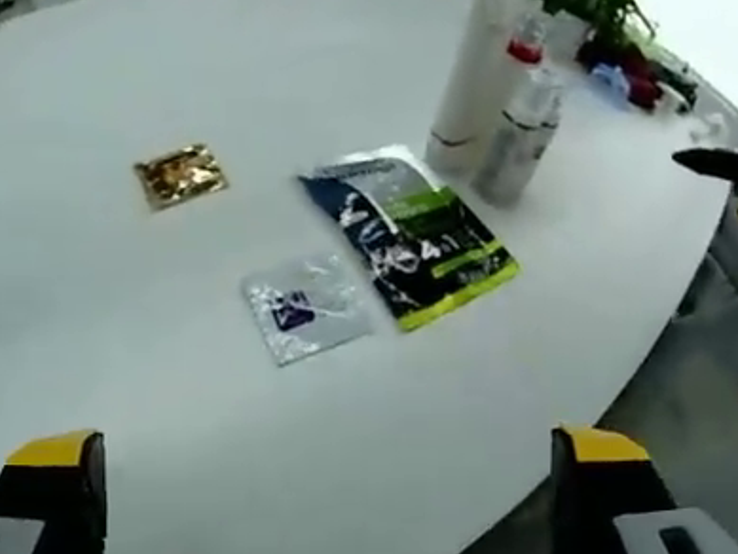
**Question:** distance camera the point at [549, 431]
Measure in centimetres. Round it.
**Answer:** 22 centimetres

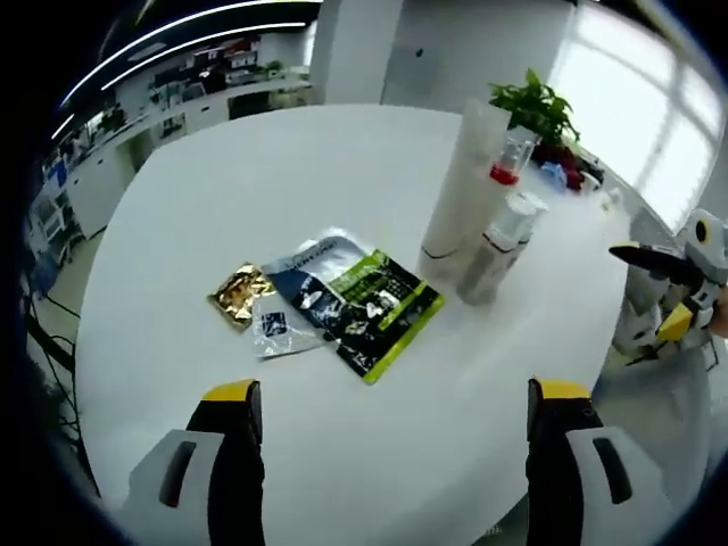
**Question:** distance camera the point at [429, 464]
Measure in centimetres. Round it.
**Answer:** 15 centimetres

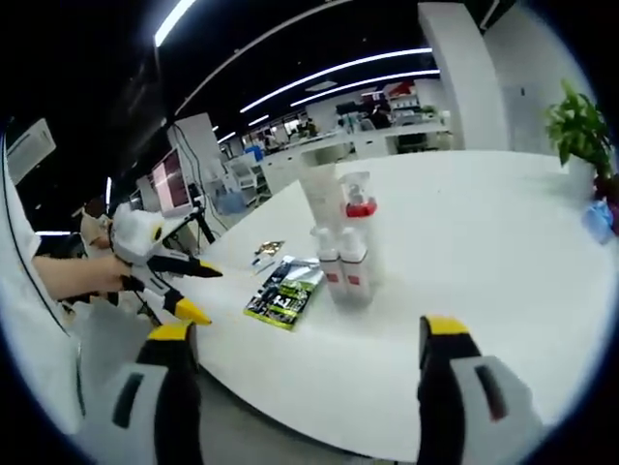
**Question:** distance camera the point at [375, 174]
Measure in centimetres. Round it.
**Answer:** 77 centimetres

